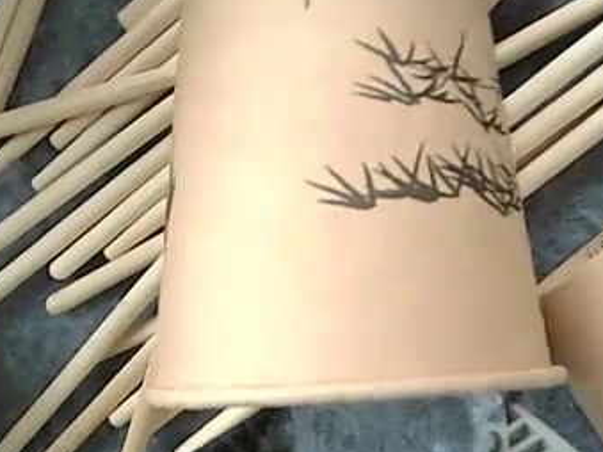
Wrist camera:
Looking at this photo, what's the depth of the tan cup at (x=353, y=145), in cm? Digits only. 11.9
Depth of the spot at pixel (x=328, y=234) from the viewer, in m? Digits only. 0.115
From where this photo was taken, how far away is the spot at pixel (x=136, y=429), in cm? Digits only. 20.5
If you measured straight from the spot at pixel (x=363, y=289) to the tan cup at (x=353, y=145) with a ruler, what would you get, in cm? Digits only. 2.2
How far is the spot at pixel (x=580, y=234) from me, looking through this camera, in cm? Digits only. 18.3
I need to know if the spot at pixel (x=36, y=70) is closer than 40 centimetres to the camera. yes
